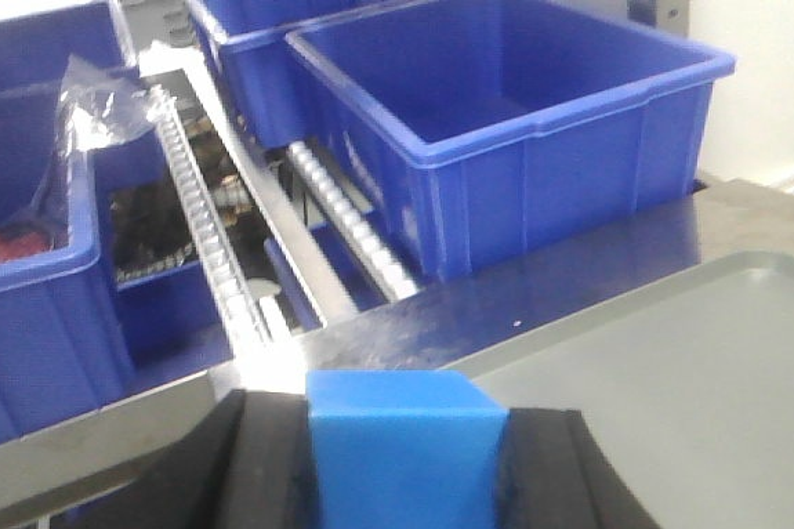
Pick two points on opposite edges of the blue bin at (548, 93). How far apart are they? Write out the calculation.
Real span ≈ 41.6 cm
Opposite edges: (344, 164), (693, 44)
Span in the image = √((693 − 344)² + (164 − 44)²) = 369 px
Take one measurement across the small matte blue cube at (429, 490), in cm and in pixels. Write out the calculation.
Real span ≈ 2.9 cm
Opposite edges: (319, 489), (492, 491)
Span in the image = √((492 − 319)² + (491 − 489)²) = 173 px
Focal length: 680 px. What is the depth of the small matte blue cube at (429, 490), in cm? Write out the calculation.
Depth = focal length × real span ÷ span in the image = 680 × 2.9 ÷ 173 = 11.4 cm
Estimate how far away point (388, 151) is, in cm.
68.8
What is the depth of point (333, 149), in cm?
94.7
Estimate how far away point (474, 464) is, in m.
0.12
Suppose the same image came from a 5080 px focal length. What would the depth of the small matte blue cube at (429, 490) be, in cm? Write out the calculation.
Depth = focal length × real span ÷ span in the image = 5080 × 2.9 ÷ 173 = 85.2 cm
